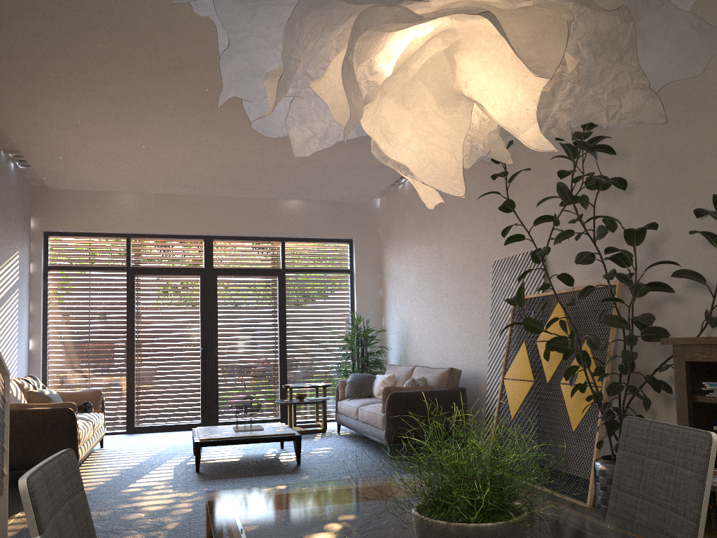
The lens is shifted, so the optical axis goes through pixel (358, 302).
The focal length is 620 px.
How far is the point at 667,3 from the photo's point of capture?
1.14m

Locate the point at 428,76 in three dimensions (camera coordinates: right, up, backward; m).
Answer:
(0.13, 0.41, -1.13)

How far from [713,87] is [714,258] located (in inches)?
41.1

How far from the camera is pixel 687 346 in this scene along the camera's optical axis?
11.4 ft

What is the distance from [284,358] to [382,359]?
61.8 inches

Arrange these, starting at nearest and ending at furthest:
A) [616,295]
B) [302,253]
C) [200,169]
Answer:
[616,295] → [200,169] → [302,253]

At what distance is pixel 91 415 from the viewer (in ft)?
23.2

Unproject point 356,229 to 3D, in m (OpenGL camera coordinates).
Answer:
(-0.04, 1.19, -9.99)

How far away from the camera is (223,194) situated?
354 inches

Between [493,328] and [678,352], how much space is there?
282 centimetres

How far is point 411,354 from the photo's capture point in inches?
345

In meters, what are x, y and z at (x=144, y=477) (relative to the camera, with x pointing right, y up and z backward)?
(-2.00, -1.63, -5.79)

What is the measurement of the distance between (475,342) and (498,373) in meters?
0.80

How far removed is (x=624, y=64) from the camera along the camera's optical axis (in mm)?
1239

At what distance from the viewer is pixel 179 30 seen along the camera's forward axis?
14.3 feet

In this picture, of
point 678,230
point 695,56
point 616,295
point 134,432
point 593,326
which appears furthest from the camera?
point 134,432

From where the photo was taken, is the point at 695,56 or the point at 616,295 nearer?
the point at 695,56

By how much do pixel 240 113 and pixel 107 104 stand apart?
1.19 meters

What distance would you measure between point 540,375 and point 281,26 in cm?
454

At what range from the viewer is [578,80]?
138 cm

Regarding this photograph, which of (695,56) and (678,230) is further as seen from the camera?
(678,230)

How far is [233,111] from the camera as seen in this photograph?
5870mm

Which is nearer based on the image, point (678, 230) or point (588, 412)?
point (678, 230)
